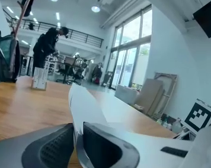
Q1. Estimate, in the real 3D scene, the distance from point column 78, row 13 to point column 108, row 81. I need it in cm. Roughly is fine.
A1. about 481 centimeters

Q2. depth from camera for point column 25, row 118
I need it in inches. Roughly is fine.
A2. about 8 inches

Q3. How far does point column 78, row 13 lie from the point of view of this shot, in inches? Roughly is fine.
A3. about 185 inches

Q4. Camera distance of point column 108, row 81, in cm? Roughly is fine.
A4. about 515 centimeters

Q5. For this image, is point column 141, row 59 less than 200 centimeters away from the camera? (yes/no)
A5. no

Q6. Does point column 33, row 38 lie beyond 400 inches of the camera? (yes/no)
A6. no

